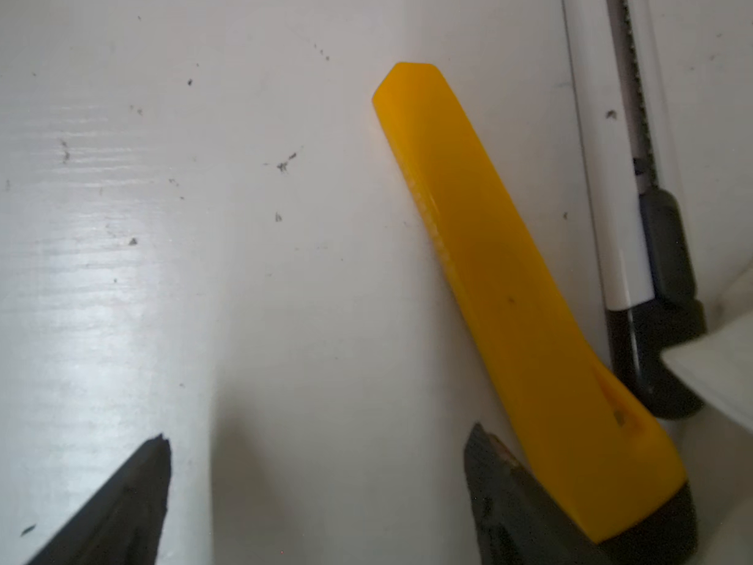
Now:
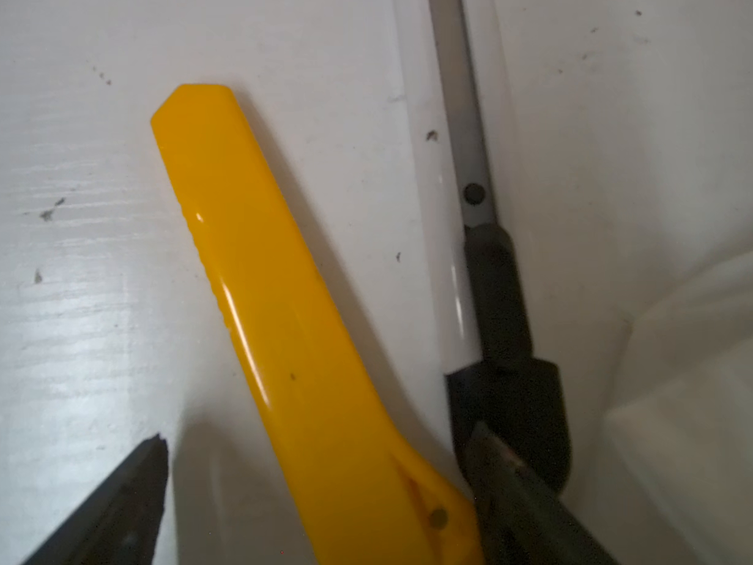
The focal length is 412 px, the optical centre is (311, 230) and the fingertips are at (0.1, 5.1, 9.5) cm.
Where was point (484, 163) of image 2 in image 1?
[644, 140]
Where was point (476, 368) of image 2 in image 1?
[646, 304]
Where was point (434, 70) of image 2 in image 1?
[612, 61]
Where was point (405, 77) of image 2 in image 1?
[575, 66]
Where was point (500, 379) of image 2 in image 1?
[667, 313]
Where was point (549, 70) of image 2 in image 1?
[683, 67]
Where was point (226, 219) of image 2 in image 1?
[446, 174]
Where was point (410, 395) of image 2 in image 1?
[579, 326]
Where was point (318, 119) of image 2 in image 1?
[499, 98]
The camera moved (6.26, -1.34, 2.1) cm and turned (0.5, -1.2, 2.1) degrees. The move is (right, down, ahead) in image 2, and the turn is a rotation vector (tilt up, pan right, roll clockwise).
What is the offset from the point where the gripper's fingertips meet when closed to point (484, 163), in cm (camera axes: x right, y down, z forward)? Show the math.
Same point in image 1: (644, 140)
Lens distortion: small
Corrected for the turn = (644, 140) rotated by (-0.5, 1.2, -2.1) degrees = (654, 130)
Disparity in x = 654 - 484 = 170 px
Pixels from centre = 654 - 311 = 343 px
Depth = (focal length * move right - pixels from centre * move ahead) / disparity = (412 * 6.26 - 343 * 2.1) / 170 = (2579.12 - 720.3) / 170 = 1858.82 / 170 = 10.9 cm
Right of the camera = (x - centre x) * depth / focal length = (484 - 311) * 10.9 / 412 = 4.6 cm
Down from the camera = (y - centre y) * depth / focal length = (163 - 230) * 10.9 / 412 = -1.8 cm
Offset = (right, down, depth) - fingertips = (4.6, -1.8, 10.9) - (0.1, 5.1, 9.5) = (4.5, -6.9, 1.4) cm
Between the fingers? no
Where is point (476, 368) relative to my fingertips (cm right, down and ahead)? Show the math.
Same point in image 1: (646, 304)
Lens distortion: small
Corrected for the turn = (646, 304) rotated by (-0.5, 1.2, -2.1) degrees = (664, 296)
Disparity in x = 664 - 476 = 188 px
Pixels from centre = 664 - 311 = 353 px
Depth = (focal length * move right - pixels from centre * move ahead) / disparity = (412 * 6.26 - 353 * 2.1) / 188 = (2579.12 - 741.3) / 188 = 1837.82 / 188 = 9.8 cm
Right of the camera ~ 3.9 cm
Down from the camera ~ 3.1 cm
Offset = (right, down, depth) - fingertips = (3.9, 3.1, 9.8) - (0.1, 5.1, 9.5) = (3.8, -2.0, 0.3) cm
Between the fingers? maybe
